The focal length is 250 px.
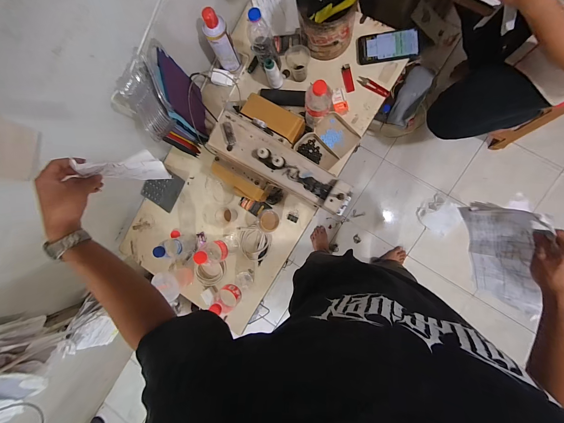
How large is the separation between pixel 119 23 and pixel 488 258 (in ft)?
3.114

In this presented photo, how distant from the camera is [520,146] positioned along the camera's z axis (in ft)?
4.323

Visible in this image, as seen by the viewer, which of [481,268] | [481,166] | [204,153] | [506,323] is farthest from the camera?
[481,166]

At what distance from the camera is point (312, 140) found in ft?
2.295

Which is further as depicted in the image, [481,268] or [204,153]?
[204,153]

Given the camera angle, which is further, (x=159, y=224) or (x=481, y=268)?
(x=159, y=224)

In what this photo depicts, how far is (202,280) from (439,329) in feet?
2.312

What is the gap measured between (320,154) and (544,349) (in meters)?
0.584

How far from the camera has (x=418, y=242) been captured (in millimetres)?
1416

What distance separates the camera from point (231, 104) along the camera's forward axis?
31.78 inches

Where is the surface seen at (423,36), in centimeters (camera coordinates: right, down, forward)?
(78.7, -97.1, 138.7)

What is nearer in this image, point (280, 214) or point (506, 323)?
point (280, 214)

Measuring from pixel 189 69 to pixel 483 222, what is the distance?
2.891ft

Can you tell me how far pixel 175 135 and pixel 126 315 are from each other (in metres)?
0.450

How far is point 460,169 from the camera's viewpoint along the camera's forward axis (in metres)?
1.394

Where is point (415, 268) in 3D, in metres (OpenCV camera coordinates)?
(0.752, 0.321, 1.411)

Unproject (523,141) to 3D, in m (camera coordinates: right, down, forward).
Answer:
(1.249, -0.361, 1.294)

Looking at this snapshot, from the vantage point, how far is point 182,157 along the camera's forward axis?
0.859 m

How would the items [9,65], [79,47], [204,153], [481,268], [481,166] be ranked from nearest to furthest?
[9,65] < [79,47] < [481,268] < [204,153] < [481,166]

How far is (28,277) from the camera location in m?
0.693

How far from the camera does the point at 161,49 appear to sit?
0.621 metres

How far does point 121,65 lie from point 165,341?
22.22 inches

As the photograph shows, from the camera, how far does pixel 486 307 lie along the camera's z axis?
3.974 ft
